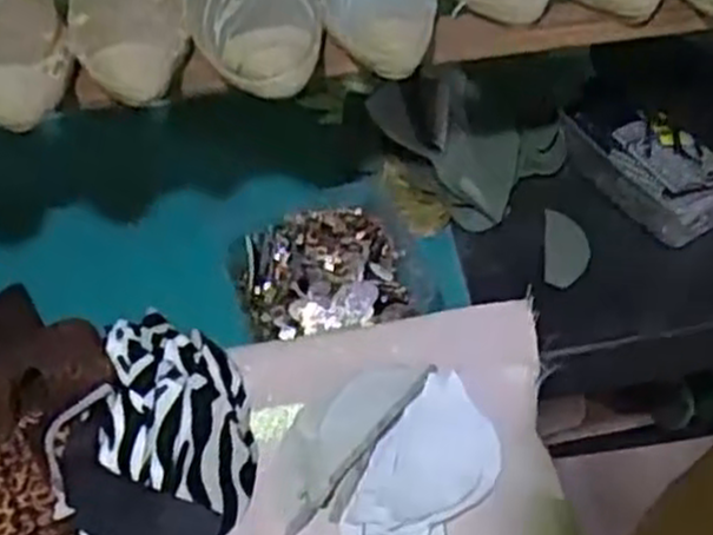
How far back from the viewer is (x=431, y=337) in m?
0.63

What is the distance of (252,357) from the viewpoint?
0.63 metres

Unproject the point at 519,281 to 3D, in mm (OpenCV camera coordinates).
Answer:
(146, 12, 804)

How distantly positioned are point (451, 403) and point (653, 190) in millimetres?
334

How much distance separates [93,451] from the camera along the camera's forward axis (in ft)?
1.97

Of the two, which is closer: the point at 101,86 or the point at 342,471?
the point at 342,471

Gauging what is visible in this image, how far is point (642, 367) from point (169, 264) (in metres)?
0.44

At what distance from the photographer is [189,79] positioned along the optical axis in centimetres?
65.7

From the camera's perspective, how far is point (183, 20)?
0.65m

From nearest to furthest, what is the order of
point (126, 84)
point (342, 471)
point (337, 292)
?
point (342, 471)
point (126, 84)
point (337, 292)

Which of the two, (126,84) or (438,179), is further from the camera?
(438,179)

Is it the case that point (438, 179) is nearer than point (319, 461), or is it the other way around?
point (319, 461)

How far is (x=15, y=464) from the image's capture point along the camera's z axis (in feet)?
1.85

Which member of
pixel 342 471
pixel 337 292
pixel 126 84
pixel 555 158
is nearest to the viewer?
pixel 342 471

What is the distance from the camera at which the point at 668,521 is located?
0.39 m

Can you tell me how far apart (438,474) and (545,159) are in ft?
1.34

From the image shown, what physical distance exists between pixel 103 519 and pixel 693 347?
517 mm

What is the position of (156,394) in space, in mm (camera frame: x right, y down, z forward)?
(-121, 80, 595)

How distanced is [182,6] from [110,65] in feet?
0.21

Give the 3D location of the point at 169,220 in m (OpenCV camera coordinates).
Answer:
(-0.158, -0.038, 0.852)

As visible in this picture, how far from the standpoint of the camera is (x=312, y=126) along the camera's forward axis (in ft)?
2.92

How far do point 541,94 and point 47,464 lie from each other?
0.52 metres

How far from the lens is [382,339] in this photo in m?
0.64
